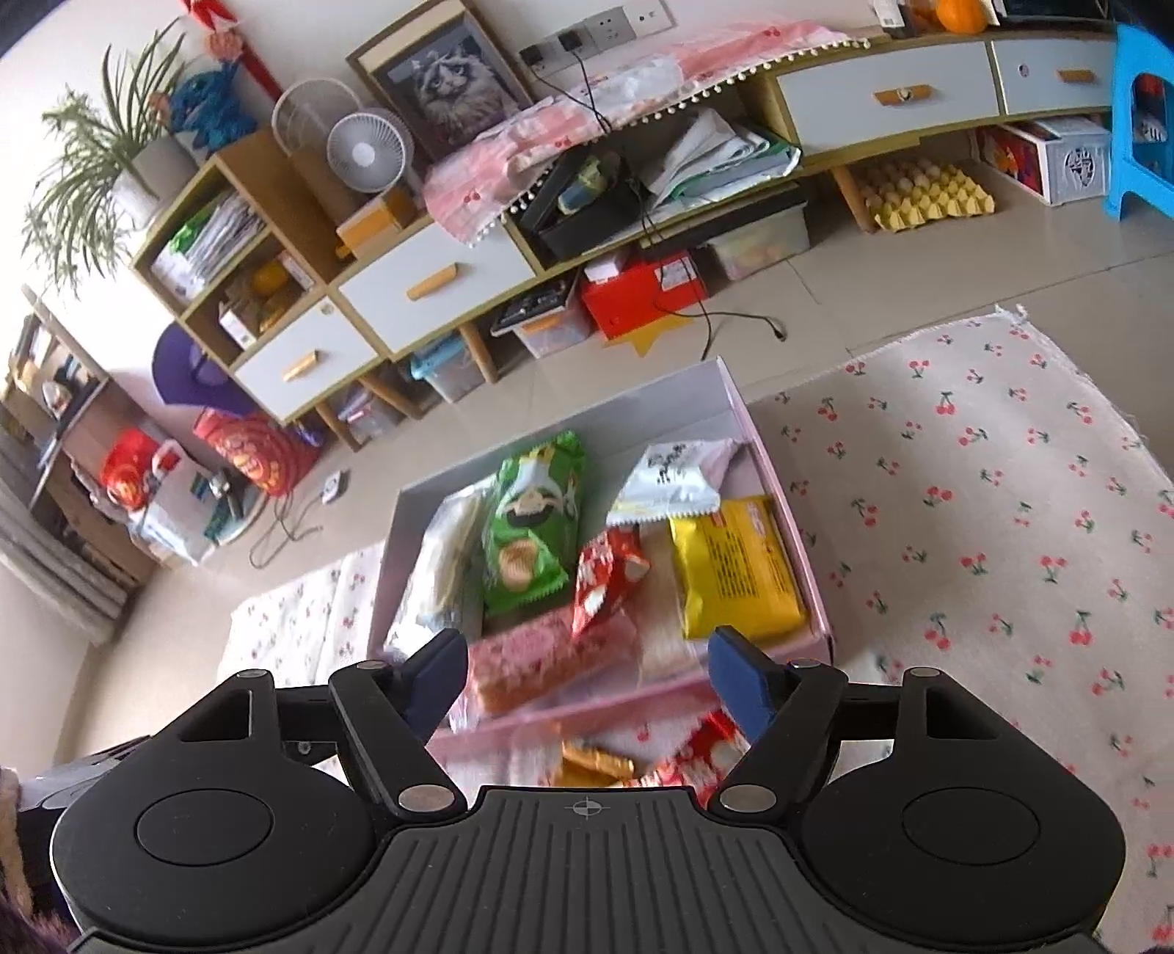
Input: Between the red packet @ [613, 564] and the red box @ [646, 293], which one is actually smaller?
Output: red packet
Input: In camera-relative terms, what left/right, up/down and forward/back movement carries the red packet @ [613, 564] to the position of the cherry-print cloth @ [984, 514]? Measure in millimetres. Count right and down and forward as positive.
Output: (189, -24, -36)
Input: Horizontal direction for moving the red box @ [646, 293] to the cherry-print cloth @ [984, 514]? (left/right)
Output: right
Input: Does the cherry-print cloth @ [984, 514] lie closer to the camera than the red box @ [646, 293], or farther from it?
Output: closer
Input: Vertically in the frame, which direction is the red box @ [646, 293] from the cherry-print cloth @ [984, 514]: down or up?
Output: up
